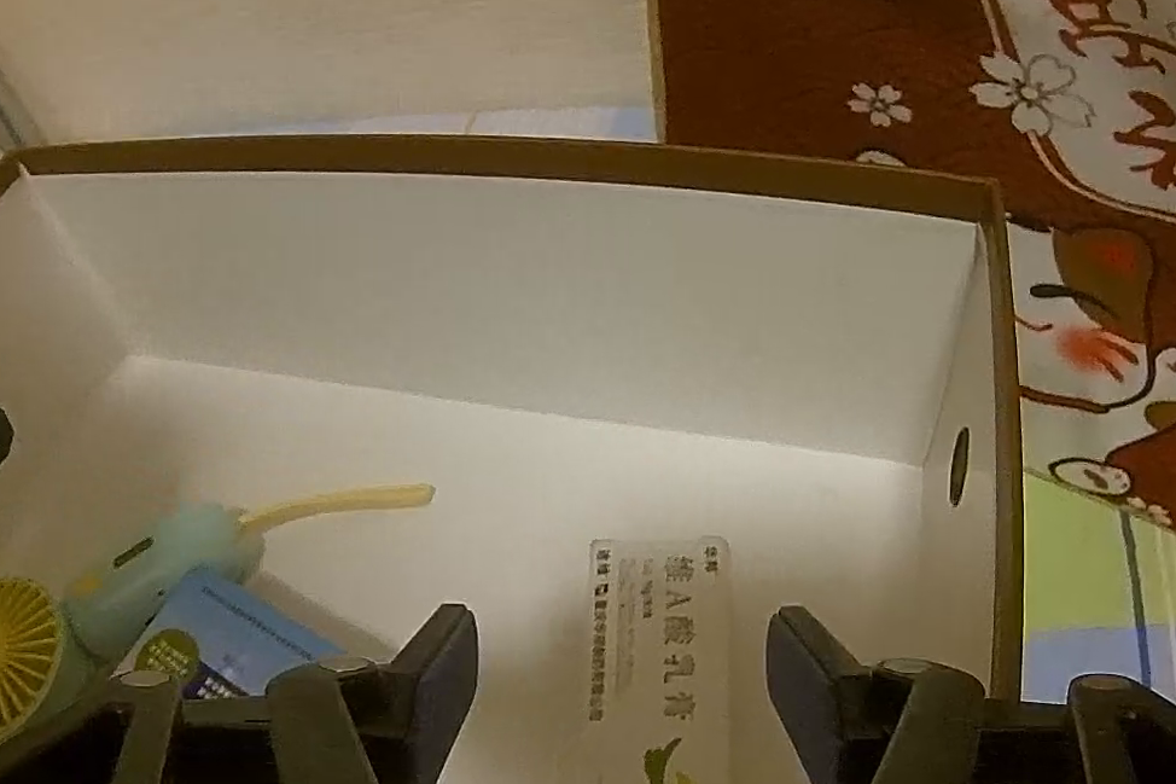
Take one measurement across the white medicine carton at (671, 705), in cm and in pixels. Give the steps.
Actual size ≈ 3.7 cm
Opposite edges: (587, 705), (730, 706)
Size in the image = √((730 − 587)² + (706 − 705)²) = 143 px
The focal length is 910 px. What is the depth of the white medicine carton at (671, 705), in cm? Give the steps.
Distance from the camera = focal length × actual size / size in the image = 910 × 3.7 / 143 = 23.5 cm
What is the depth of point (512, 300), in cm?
27.7
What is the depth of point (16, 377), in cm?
30.2
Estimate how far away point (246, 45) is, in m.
0.443
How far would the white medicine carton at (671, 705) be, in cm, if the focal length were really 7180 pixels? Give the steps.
Distance from the camera = focal length × actual size / size in the image = 7180 × 3.7 / 143 = 185.8 cm
